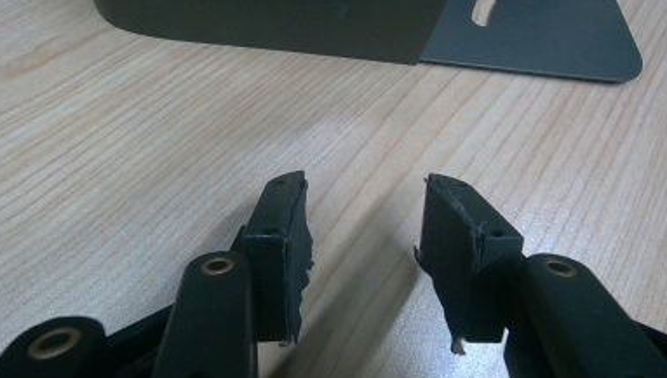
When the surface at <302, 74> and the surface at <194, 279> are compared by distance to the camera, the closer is the surface at <194, 279>.
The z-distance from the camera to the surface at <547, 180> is 0.132 m.
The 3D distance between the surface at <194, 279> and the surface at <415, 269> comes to 0.068 m.
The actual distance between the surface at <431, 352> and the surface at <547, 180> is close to 0.074 m.
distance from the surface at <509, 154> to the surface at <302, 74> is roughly 0.079 m
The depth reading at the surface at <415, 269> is 0.112 m.
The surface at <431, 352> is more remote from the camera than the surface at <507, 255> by 0.034 m.
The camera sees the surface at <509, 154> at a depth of 0.134 m.
